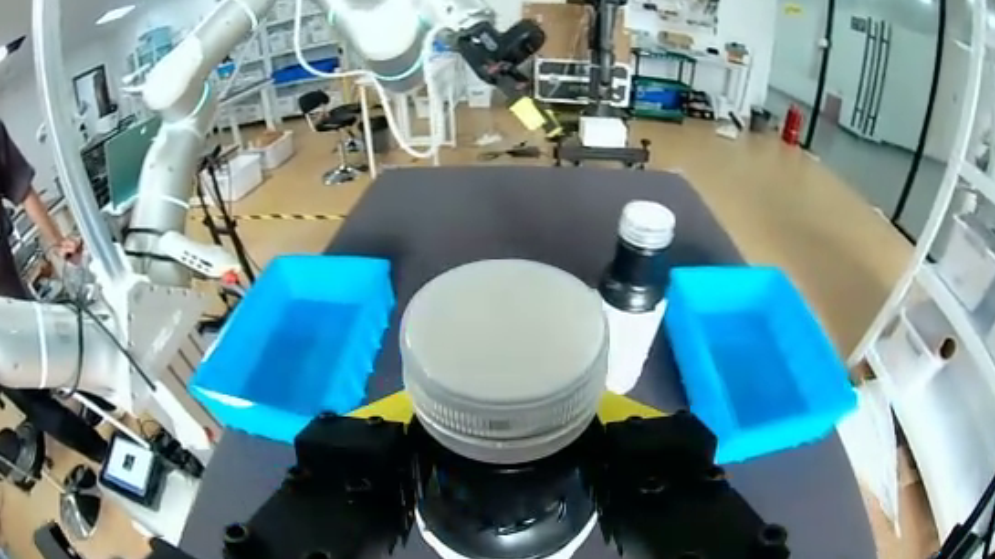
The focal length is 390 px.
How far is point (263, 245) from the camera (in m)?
1.878
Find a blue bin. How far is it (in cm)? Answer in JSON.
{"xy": [765, 379], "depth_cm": 36.9}
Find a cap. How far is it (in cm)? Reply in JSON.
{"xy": [504, 337], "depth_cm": 7.8}
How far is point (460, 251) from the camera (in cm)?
57.3
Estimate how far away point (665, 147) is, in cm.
315.7
